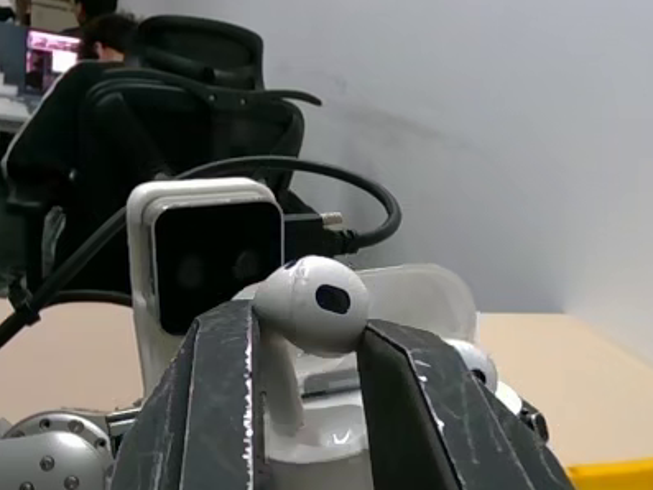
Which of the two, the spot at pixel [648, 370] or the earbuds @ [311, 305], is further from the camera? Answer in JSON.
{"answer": "spot at pixel [648, 370]"}
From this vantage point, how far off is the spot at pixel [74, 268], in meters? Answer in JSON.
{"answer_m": 0.236}
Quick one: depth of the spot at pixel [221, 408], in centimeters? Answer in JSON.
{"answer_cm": 6.5}
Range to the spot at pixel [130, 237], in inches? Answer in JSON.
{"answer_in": 7.6}
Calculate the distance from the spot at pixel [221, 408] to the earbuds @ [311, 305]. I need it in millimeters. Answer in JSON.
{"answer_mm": 33}
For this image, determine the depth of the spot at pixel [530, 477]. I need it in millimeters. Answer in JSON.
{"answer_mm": 63}
